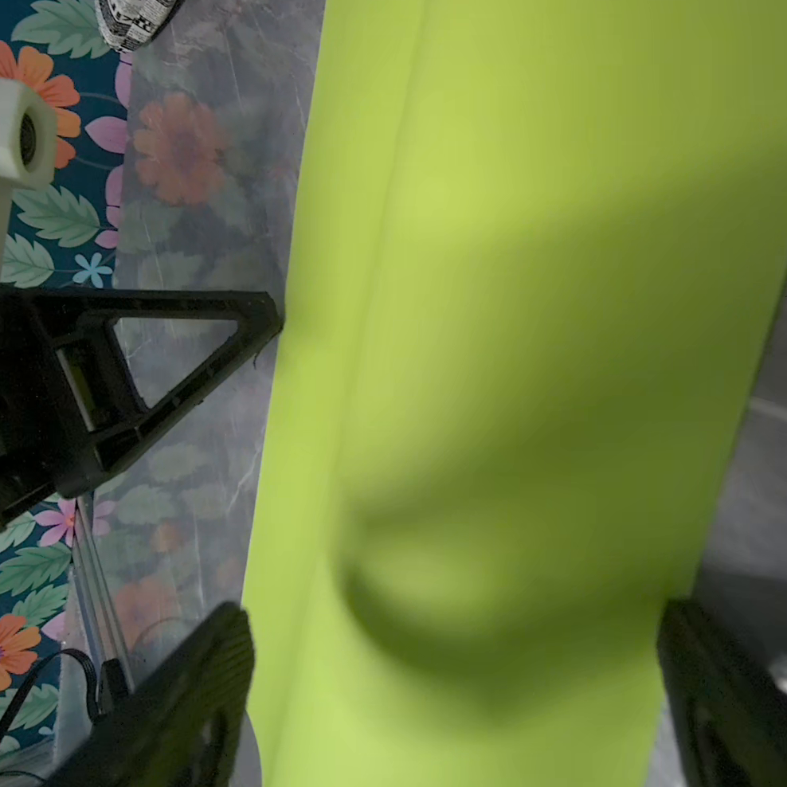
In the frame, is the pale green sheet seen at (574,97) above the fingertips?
yes
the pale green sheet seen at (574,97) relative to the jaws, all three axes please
right by 2.0 cm, up by 8.0 cm, forward by 2.9 cm
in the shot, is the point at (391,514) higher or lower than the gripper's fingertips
higher
